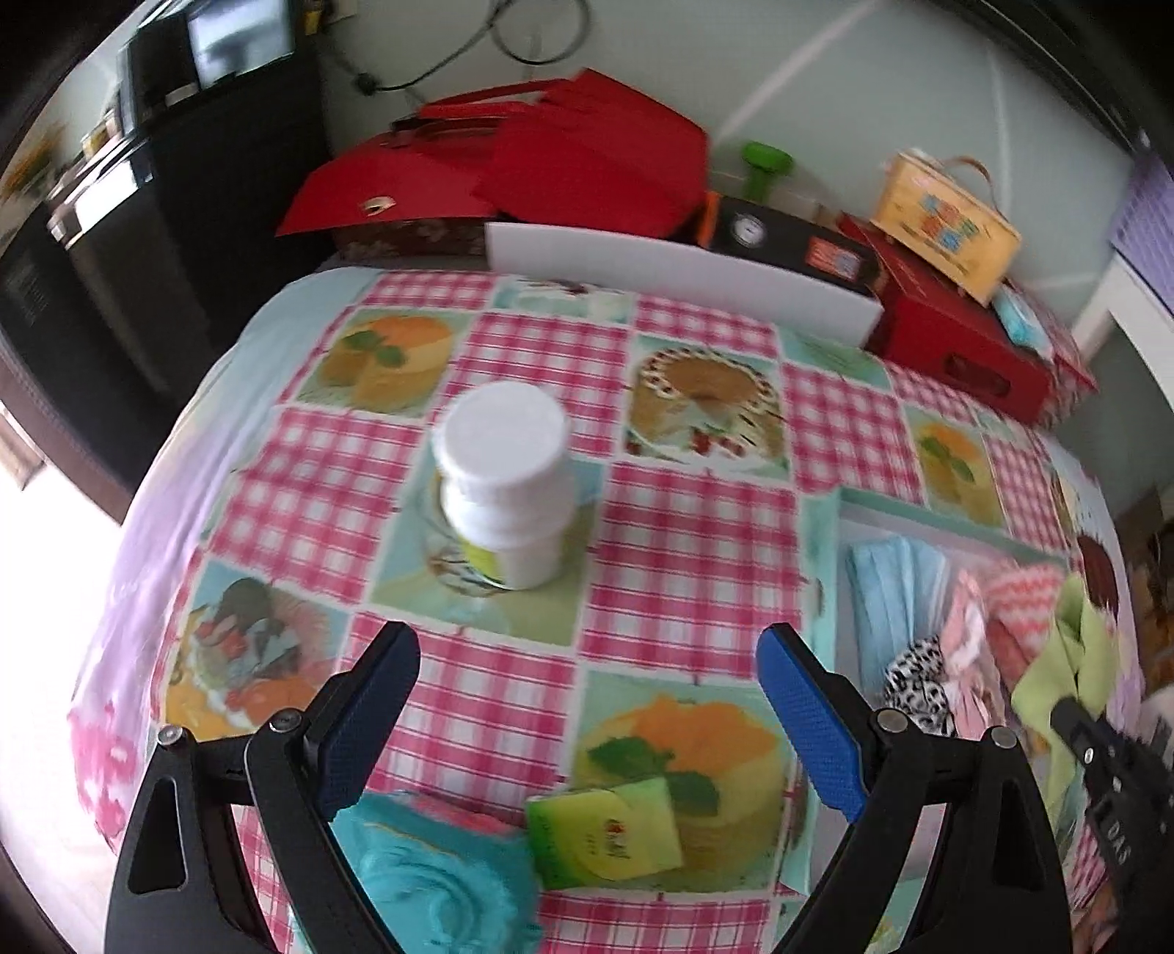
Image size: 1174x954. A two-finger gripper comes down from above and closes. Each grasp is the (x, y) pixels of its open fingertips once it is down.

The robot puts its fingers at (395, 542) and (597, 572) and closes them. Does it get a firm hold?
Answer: No

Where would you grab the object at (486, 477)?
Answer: [[423, 497], [595, 467]]

